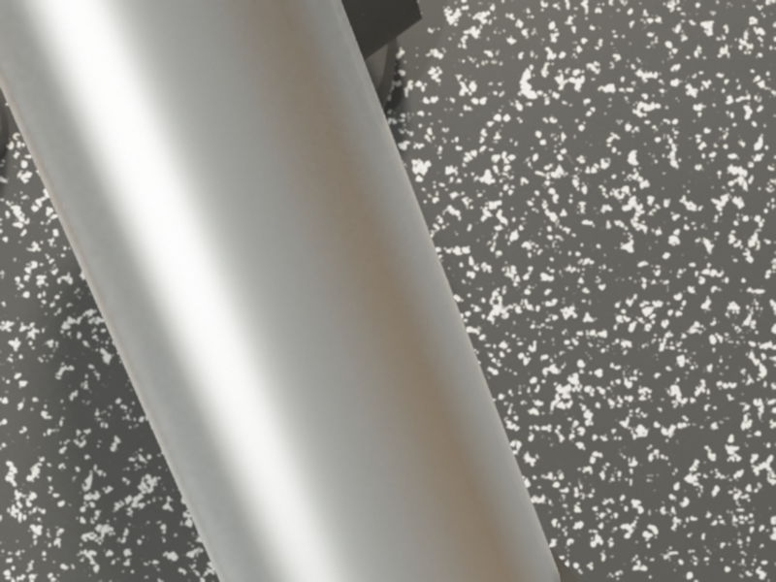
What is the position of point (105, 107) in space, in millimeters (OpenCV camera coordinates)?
(-64, -42, 462)

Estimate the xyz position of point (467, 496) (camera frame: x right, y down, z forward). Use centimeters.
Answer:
(2.0, 5.1, 50.5)

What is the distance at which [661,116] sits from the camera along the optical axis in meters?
0.902

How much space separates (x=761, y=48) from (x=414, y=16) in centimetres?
20.6

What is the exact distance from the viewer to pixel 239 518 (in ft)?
1.645

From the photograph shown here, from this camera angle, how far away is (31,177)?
0.898m

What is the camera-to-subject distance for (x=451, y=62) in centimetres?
90.3

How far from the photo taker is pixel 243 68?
461 mm

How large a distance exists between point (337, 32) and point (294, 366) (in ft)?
0.261

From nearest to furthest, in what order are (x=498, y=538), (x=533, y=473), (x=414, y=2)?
1. (x=498, y=538)
2. (x=414, y=2)
3. (x=533, y=473)

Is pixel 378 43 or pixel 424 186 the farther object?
pixel 424 186

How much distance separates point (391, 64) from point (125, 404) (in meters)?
0.189

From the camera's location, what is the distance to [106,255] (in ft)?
1.587

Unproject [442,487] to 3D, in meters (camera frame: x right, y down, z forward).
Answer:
(0.013, 0.048, 0.501)

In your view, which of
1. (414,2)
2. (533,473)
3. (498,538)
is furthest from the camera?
(533,473)

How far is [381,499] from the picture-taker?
494mm

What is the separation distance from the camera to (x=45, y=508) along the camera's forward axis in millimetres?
891

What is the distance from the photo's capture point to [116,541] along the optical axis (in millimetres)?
891

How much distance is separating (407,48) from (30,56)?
451 mm

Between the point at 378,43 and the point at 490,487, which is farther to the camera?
the point at 378,43

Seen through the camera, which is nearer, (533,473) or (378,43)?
(378,43)

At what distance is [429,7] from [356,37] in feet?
0.521
